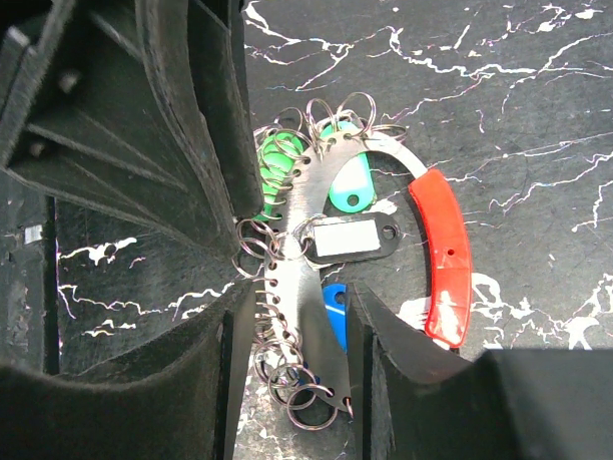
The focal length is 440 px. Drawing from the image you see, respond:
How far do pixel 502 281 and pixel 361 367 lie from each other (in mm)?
123

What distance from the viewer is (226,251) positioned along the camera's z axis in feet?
0.538

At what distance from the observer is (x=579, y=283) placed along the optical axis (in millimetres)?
191

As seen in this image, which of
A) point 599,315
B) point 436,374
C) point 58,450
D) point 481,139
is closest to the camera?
point 58,450

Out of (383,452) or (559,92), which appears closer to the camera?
(383,452)

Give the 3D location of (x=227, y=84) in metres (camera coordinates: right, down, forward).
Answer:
(-0.026, -0.049, 0.147)

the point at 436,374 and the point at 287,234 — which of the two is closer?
the point at 436,374

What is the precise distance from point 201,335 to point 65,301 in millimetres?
167

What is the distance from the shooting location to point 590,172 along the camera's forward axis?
0.670 feet

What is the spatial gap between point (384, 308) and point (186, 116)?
76 mm

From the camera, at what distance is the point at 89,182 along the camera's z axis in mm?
147

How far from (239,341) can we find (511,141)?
6.71 inches

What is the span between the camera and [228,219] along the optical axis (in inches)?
6.19

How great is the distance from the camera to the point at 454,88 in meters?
0.227

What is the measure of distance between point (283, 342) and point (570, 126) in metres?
0.176

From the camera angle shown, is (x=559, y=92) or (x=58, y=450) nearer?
(x=58, y=450)

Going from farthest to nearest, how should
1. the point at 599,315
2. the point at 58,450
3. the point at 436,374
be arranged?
the point at 599,315 → the point at 436,374 → the point at 58,450

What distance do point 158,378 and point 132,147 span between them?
0.092 m

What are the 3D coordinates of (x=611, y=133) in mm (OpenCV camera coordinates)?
(150, -47, 208)

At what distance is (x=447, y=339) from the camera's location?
189mm

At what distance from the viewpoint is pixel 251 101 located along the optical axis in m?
0.242

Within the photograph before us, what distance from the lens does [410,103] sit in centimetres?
22.8

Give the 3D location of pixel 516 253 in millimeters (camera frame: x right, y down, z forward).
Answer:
(98, 11, 199)
